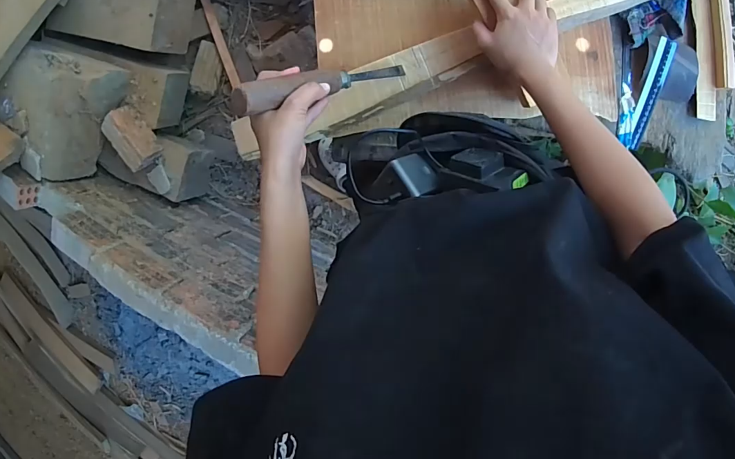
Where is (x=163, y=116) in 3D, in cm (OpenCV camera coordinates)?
(-58.3, -30.1, 107.3)

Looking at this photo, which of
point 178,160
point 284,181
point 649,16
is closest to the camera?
point 284,181

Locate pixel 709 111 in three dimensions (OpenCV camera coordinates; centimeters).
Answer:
(56.2, -17.1, 50.9)

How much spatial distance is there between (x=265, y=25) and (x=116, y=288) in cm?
92.1

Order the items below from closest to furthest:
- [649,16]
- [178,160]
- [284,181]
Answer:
[284,181] → [649,16] → [178,160]

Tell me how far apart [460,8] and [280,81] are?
0.316 m

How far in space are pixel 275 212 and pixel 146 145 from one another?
0.858 meters

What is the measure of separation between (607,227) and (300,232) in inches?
10.91

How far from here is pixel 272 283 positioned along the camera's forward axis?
14.89 inches

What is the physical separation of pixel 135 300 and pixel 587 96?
87.4cm

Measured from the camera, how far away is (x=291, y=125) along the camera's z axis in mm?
385

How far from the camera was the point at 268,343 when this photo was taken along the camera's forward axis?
1.238 ft

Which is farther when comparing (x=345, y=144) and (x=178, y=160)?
(x=178, y=160)

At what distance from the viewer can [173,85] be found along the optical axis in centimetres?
105.5

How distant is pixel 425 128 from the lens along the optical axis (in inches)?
18.10

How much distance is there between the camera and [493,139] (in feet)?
1.296

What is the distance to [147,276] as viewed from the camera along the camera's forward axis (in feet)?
2.551

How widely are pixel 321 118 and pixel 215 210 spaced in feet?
2.684

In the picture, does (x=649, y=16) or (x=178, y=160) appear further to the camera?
(x=178, y=160)

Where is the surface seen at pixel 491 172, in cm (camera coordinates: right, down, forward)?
(11.4, -5.1, 37.9)

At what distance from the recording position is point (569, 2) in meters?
0.482

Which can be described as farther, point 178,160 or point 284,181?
point 178,160

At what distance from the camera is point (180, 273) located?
853 millimetres
